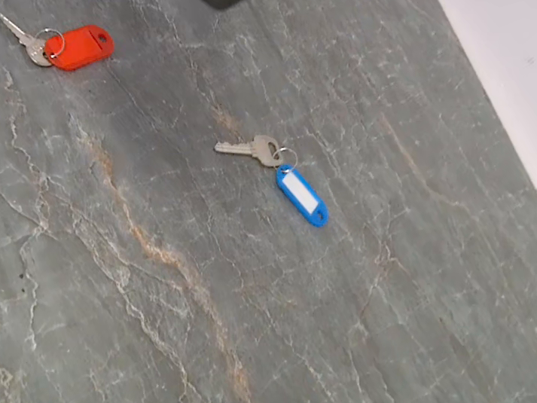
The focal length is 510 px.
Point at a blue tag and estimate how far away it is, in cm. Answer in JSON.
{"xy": [293, 184], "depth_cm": 35.0}
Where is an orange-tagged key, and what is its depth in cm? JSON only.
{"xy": [71, 50], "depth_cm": 30.9}
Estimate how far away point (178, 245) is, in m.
0.293
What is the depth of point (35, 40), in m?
0.300
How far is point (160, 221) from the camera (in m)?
0.293
